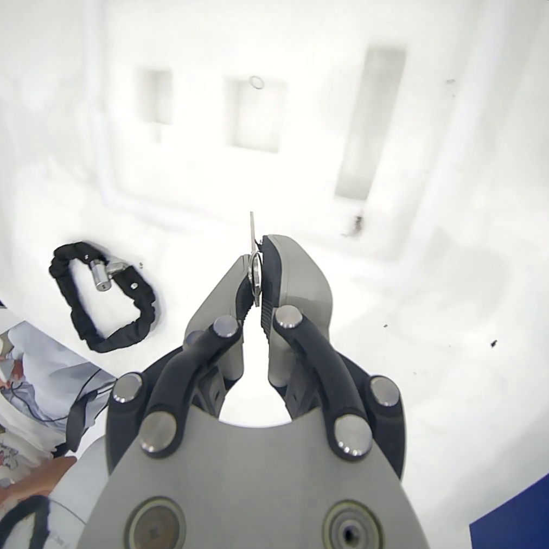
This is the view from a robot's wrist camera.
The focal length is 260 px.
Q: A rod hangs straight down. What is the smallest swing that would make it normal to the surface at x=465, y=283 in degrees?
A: 0 degrees
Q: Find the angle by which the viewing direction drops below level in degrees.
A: 57 degrees
